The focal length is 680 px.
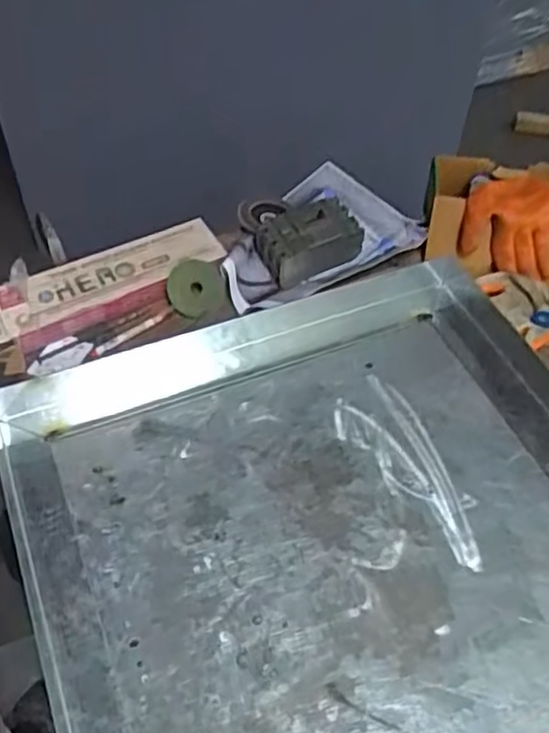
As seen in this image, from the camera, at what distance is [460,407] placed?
2.704 feet

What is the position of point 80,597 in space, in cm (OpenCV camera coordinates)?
(-19.4, 23.0, 65.6)

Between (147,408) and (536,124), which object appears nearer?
(147,408)

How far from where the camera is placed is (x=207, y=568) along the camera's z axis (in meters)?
0.685

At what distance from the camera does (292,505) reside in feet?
2.404

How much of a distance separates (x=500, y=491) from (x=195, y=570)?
1.129 feet

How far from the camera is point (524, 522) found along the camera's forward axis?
0.725 meters

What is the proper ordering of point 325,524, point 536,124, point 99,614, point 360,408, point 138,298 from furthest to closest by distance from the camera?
point 536,124, point 138,298, point 360,408, point 325,524, point 99,614

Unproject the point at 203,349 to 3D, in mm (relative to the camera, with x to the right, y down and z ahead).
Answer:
(-89, -20, 854)

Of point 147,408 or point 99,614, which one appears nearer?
point 99,614

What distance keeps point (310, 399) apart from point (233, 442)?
11.3 cm

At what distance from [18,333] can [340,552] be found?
48.7cm

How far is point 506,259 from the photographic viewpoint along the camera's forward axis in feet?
3.247

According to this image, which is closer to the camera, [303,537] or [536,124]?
[303,537]

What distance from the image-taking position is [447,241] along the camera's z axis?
0.995 metres

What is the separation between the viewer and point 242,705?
0.598m

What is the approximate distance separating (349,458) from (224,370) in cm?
20.9

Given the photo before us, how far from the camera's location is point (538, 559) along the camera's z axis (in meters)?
0.699

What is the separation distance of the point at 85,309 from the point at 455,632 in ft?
1.967

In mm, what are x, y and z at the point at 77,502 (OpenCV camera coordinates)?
(-215, 150, 727)

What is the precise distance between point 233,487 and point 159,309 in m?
0.304

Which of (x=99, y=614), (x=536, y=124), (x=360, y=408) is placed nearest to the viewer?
(x=99, y=614)

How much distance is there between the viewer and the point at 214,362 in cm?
86.7
